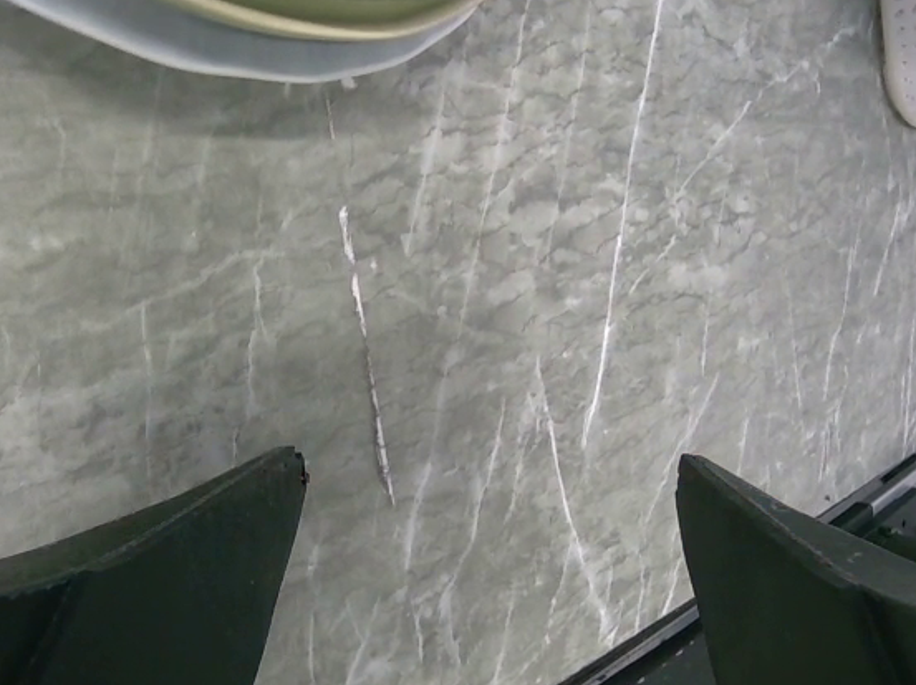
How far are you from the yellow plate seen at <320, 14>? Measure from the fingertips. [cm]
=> around 11 centimeters
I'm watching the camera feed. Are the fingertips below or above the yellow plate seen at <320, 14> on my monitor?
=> below
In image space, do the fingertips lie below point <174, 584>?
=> no
